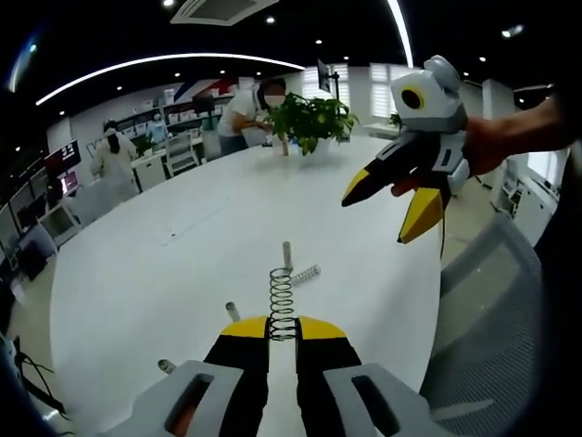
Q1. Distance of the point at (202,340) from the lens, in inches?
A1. Approx. 8.4 in.

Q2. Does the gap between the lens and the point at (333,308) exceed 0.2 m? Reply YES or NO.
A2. YES.

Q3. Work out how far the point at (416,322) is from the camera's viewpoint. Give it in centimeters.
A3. Approx. 21.4 cm.

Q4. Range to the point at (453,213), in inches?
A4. Approx. 77.4 in.

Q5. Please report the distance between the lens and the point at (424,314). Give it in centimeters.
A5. Approx. 22.0 cm.

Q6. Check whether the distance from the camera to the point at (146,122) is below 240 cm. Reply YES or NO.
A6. NO.

